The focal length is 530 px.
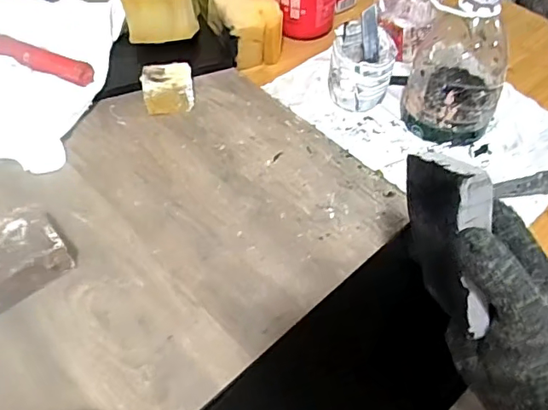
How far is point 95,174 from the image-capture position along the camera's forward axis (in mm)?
528

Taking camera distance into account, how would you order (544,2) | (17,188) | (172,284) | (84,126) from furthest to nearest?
(544,2) → (84,126) → (17,188) → (172,284)

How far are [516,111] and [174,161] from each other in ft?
1.348

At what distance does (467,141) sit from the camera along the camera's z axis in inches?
23.31

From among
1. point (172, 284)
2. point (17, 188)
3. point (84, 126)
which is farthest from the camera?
point (84, 126)

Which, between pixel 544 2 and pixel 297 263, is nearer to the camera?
pixel 297 263

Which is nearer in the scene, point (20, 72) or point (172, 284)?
point (172, 284)

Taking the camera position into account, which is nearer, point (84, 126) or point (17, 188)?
point (17, 188)

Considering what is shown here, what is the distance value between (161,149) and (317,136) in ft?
0.548

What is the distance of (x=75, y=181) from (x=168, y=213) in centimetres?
10.0

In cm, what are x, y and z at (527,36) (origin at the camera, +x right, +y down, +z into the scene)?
(36.4, -24.3, 75.6)

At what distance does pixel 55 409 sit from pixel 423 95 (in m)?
0.458

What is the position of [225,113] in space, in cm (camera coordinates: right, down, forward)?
(-5.3, -10.0, 58.7)

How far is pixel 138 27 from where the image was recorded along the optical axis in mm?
619

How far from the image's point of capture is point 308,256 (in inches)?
18.53

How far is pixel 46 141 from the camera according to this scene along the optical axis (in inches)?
21.31

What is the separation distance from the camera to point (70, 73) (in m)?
0.582

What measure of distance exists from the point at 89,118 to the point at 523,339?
1.555 ft

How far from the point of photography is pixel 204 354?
0.414m

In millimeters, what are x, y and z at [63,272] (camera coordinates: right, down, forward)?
(-176, 56, 450)

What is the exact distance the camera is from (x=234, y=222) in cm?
49.8

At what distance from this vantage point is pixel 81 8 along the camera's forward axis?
2.070 feet

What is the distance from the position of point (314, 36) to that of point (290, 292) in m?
0.397
